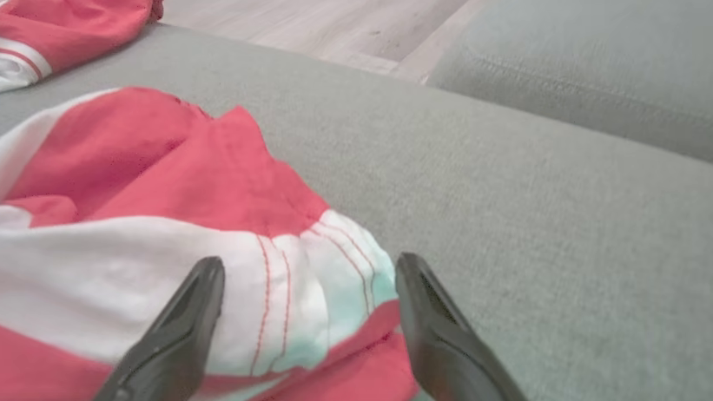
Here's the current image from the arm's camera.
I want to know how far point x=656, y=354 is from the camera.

Seen from the camera, point x=656, y=354 lies at a depth of 16.7 cm.

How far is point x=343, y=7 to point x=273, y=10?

The Euclidean distance from point x=343, y=7 to point x=273, y=10 measures 23.5 cm.

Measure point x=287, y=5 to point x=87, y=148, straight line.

In the real scene, point x=287, y=5 and point x=87, y=148 are separated by 149.5 cm, point to point.

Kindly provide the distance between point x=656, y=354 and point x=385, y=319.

Measured in 3D, the distance from point x=656, y=354 to point x=385, y=319 is 10.7 cm.

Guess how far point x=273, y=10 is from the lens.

From where the picture was taken, point x=273, y=10 is about 146.9 cm away.

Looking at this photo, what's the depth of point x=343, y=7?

From the lens, point x=343, y=7 is about 149.8 cm away.

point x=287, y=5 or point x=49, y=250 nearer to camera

Between point x=49, y=250 and point x=287, y=5, the nearer to the camera turns out to be point x=49, y=250.

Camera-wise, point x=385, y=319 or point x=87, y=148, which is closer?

Of point x=385, y=319 and point x=87, y=148, the lower depth value goes to point x=385, y=319.

